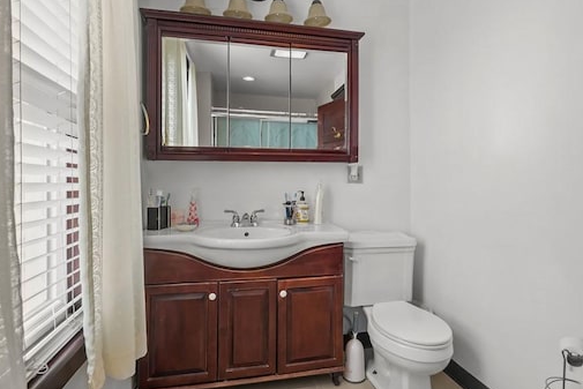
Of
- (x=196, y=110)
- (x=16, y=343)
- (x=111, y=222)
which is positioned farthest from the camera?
(x=196, y=110)

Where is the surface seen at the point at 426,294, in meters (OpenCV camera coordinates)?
(0.87, 0.65, 2.12)

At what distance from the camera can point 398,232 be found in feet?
7.34

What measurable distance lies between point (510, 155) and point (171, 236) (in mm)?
1653

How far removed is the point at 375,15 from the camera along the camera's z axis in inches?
88.5

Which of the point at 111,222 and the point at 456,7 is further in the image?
the point at 456,7

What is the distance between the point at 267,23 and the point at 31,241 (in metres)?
1.65

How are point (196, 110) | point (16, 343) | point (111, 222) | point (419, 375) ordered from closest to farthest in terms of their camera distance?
point (16, 343) → point (111, 222) → point (419, 375) → point (196, 110)

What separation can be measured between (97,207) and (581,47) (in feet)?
5.72

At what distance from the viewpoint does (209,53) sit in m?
1.92

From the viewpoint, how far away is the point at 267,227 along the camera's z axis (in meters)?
1.93

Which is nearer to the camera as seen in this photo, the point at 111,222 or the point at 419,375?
the point at 111,222

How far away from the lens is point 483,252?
166 cm

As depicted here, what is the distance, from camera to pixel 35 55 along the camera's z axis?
0.89 meters

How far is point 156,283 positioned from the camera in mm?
1616

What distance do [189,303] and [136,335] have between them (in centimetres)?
43

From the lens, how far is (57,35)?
0.99 meters

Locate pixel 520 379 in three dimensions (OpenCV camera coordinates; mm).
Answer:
(1015, 818, 1456)

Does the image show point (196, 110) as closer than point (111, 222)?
No

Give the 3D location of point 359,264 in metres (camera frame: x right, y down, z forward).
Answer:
(0.40, 0.42, 1.94)

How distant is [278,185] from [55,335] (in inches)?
54.6

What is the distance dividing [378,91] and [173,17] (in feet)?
4.44

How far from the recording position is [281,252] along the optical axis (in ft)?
5.48
